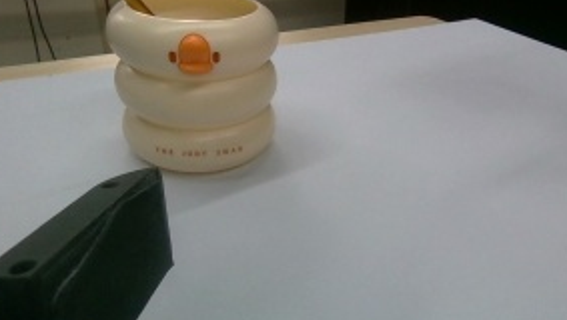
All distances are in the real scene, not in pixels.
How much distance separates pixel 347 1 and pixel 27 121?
1319 mm

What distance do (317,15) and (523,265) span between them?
1.84 metres

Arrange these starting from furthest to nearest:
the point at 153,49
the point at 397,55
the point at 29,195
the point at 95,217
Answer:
the point at 397,55, the point at 29,195, the point at 153,49, the point at 95,217

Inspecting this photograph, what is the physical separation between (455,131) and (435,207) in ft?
0.37

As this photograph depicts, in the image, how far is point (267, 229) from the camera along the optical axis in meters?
0.25

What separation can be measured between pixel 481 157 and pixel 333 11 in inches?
70.33

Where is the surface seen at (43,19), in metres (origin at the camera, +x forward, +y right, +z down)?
(1.340, -0.700, -0.416)

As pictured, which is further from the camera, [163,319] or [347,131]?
[347,131]

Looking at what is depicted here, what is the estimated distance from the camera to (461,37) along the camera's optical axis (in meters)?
0.58

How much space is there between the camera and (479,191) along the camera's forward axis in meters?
0.28

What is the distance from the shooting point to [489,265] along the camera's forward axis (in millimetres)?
226

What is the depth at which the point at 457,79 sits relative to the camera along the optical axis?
1.472ft

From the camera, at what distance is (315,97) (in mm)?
394

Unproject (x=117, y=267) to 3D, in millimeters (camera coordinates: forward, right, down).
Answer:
(75, -27, 18)

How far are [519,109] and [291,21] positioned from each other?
1.58 m

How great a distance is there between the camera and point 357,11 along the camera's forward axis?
4.947ft

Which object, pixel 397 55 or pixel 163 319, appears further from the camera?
pixel 397 55

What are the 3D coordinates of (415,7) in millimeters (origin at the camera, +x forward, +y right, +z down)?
(1543, 489, -565)

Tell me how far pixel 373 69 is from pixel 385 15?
3.958 ft

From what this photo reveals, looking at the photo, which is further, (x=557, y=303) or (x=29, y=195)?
(x=29, y=195)

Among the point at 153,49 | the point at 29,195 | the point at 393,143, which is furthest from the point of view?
the point at 393,143

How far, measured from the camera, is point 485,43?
0.56 meters

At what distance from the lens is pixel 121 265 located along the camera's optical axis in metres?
0.08
